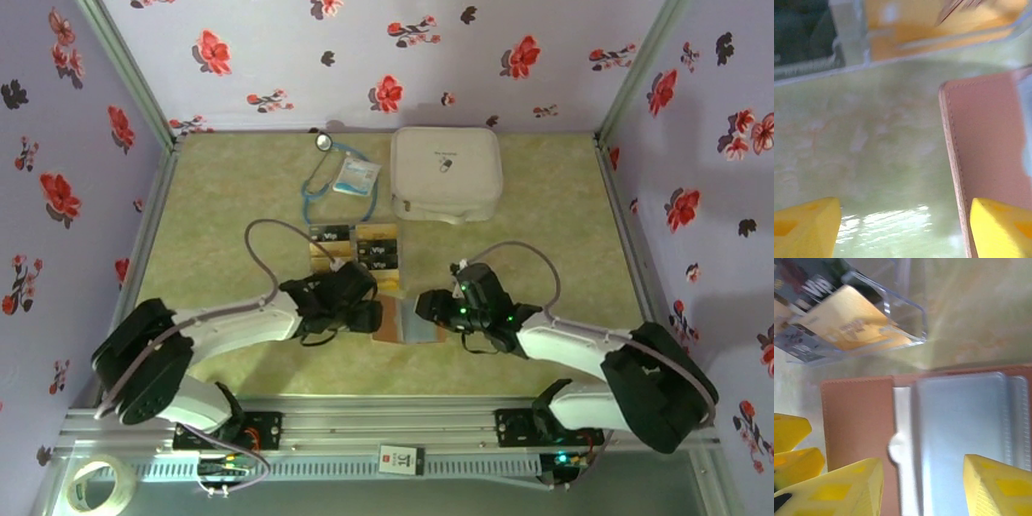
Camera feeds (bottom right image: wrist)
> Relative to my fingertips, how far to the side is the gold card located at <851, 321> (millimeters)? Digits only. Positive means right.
-48
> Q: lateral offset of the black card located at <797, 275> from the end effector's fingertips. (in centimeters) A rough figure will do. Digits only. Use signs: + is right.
-8
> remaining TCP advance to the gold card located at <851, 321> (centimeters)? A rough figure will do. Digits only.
9
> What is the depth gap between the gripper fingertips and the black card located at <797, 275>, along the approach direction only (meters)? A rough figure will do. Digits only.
0.09
